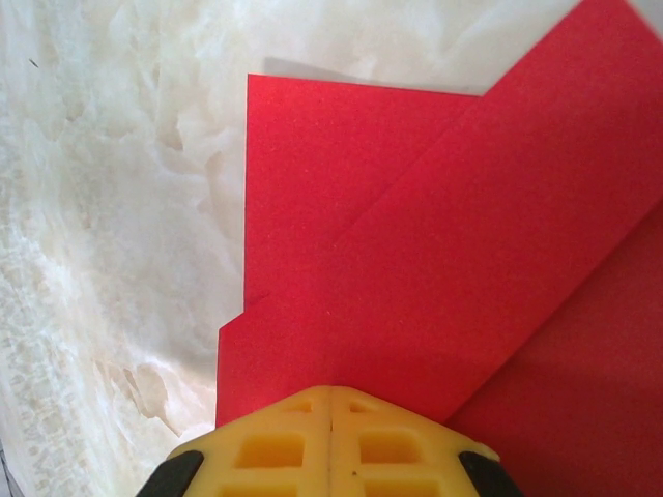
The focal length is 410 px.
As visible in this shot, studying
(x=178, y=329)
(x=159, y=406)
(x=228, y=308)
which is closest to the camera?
(x=228, y=308)

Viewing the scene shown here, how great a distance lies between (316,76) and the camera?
7.8 centimetres

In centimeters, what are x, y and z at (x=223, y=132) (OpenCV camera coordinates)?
(-2.7, -3.0, 10.0)

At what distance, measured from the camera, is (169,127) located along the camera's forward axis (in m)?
0.115

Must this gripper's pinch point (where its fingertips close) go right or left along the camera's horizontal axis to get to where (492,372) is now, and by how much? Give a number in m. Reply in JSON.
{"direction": "right", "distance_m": 0.026}

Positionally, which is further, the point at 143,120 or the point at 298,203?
the point at 143,120

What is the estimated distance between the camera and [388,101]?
6.9cm

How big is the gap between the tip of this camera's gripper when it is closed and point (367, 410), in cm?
1.7

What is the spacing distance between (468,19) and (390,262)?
40 mm

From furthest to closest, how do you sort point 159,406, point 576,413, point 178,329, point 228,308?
point 159,406
point 178,329
point 228,308
point 576,413

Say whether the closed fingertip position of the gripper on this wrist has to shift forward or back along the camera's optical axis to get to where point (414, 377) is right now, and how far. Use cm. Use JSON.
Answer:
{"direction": "back", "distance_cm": 1.8}

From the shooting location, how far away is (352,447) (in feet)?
0.212

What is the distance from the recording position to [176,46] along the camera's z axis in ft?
0.346

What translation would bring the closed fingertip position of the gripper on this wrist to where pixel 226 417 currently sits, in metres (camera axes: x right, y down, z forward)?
(-0.032, 0.014, 0.029)

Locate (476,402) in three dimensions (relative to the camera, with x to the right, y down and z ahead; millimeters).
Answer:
(25, 26, 70)

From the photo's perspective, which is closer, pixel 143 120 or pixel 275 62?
pixel 275 62

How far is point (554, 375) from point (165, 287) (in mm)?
118

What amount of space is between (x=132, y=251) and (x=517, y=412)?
0.135m

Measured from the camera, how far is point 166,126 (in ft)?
0.382

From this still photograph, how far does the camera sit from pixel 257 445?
2.77 inches

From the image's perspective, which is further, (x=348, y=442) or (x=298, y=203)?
(x=298, y=203)

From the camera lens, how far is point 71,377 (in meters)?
0.240

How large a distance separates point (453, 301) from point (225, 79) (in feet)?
0.237

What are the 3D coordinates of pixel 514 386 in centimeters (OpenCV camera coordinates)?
(3.0, 2.2, 6.6)

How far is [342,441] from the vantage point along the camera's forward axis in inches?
2.61
